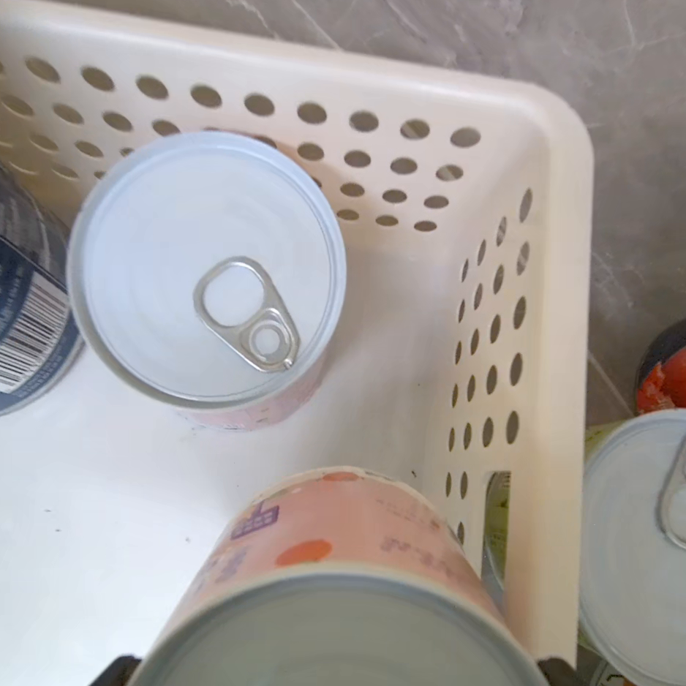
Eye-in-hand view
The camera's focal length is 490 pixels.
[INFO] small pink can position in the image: (208,264)
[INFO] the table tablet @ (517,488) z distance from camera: table tablet not found
